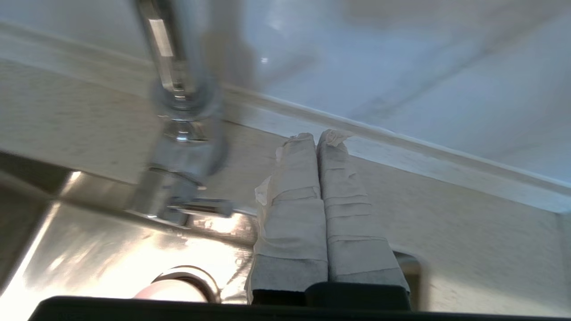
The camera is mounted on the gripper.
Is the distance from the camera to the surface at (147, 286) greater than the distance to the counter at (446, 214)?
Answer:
yep
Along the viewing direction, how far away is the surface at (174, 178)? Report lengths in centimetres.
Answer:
That's 19 centimetres.
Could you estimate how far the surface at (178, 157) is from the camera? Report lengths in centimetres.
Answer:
19 centimetres.
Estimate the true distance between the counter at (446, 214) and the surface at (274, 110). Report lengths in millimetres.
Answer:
199 millimetres or so.
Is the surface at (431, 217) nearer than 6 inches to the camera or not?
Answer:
nope
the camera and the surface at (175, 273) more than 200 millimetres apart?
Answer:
yep
